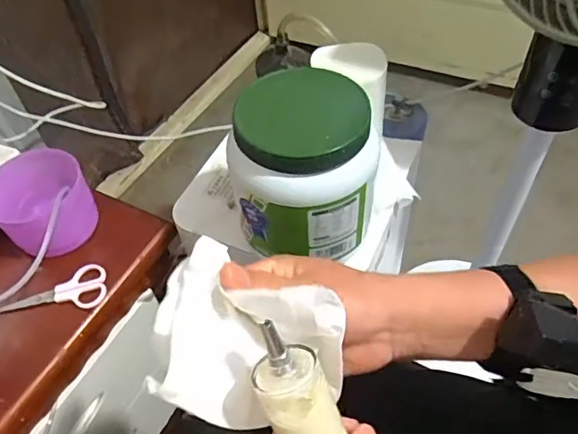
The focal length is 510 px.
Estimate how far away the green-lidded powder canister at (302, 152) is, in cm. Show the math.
Opposite edges: (305, 67), (306, 257)
Real size ~ 17.8 cm
Size in pixels = sqrt((306 - 305)**2 + (257 - 67)**2) = 190 px
Depth = focal length * real size / size in pixels = 510 * 17.8 / 190 = 47.8 cm
